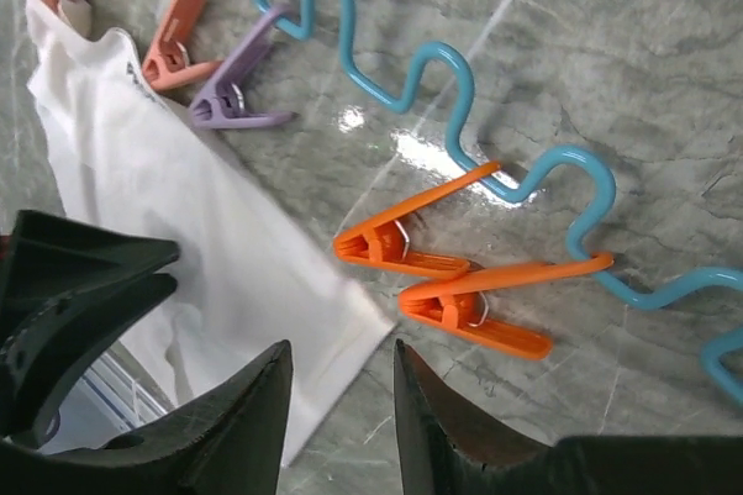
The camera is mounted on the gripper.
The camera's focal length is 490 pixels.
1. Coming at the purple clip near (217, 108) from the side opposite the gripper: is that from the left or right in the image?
Left
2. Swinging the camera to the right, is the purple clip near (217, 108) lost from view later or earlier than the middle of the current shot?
Earlier
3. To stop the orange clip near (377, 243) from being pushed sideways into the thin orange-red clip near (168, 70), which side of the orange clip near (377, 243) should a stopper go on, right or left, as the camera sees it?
Left
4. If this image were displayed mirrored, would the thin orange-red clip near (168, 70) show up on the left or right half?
Right
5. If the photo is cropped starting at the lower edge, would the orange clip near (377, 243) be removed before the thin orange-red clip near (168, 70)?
Yes
